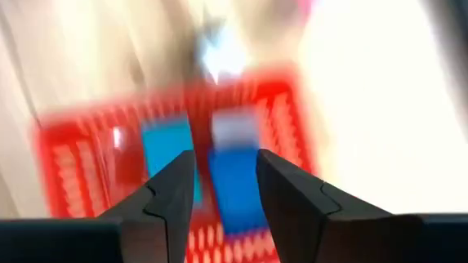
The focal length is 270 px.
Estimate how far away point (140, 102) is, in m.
0.210
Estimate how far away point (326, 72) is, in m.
0.229
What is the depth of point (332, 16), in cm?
23.2
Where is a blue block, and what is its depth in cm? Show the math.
Location: (233, 161)
Edge pixels: (231, 148), (243, 231)
Apparent size = √((243 − 231)² + (231 − 148)²) = 84 px
Actual size ≈ 5.9 cm
Distance from the camera = focal length × actual size ÷ apparent size = 270 × 5.9 ÷ 84 = 19.0 cm
